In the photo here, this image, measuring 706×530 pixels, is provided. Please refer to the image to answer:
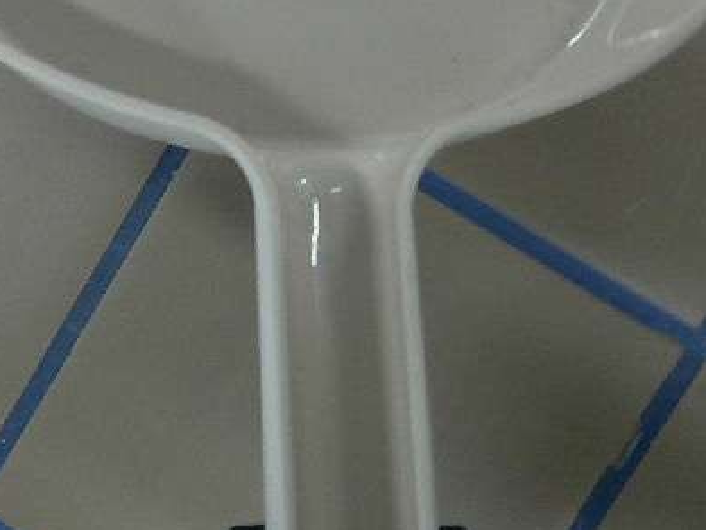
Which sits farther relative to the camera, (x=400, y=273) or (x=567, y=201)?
(x=567, y=201)

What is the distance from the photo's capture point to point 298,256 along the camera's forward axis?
0.162 meters

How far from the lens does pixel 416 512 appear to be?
147 mm

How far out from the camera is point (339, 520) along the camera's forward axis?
150 mm

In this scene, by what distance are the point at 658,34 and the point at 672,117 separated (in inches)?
6.66

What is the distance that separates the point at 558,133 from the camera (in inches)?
14.45

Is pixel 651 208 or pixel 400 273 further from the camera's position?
pixel 651 208

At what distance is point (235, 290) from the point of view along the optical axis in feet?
1.216

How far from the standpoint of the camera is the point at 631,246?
36.6cm

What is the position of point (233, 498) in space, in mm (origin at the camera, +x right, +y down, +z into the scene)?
(-54, 105, 369)

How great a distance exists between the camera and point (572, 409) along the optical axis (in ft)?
1.199

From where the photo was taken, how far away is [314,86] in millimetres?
229

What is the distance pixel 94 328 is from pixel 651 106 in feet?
0.862

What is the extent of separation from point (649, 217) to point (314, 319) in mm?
247

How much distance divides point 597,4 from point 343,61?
71 mm

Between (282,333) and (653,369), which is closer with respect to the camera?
(282,333)

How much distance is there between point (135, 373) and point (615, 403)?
0.693 feet

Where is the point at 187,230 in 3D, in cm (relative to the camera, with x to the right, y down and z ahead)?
(-7.5, -1.6, 37.2)

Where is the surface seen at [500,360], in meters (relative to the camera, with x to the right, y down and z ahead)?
(0.064, 0.042, 0.367)

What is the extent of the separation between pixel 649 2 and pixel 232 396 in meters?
0.234

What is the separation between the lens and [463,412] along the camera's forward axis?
0.367 meters
